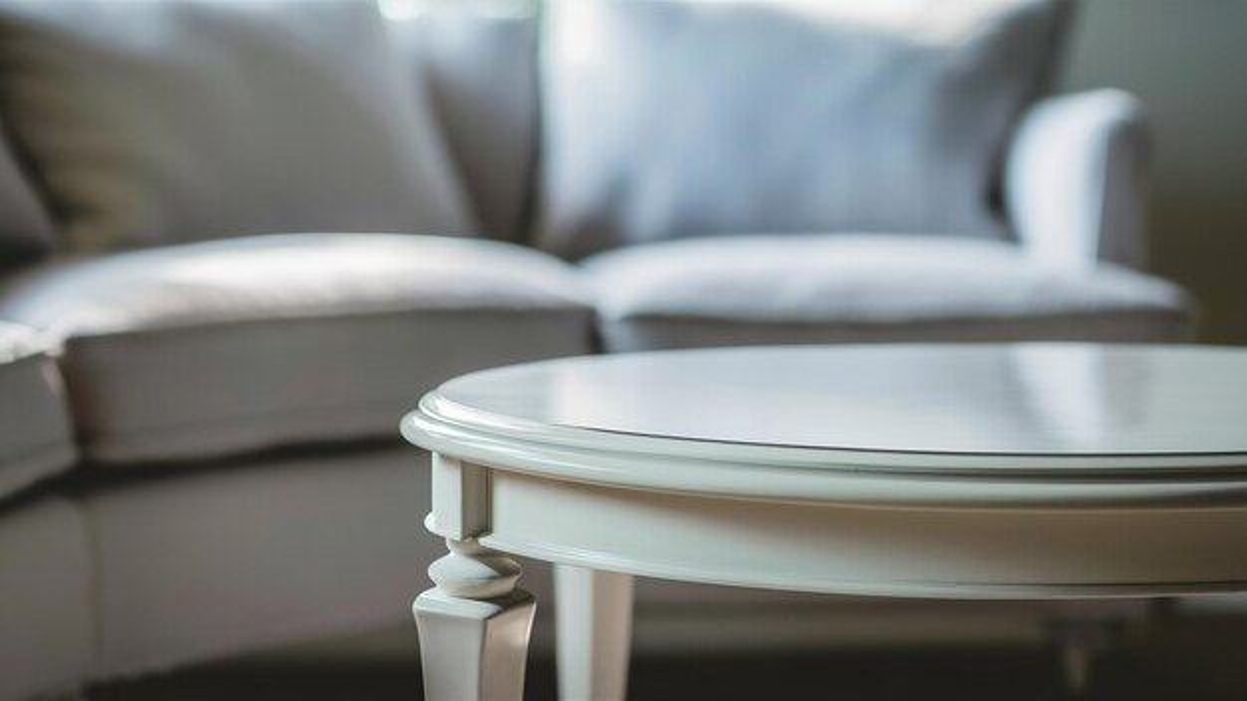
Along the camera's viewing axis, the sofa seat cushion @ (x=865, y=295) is 9.3 ft out.
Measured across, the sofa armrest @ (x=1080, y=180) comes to 0.6 ft.
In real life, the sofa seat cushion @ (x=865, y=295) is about 2.3 ft long.
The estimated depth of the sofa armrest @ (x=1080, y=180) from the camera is 10.3 ft.
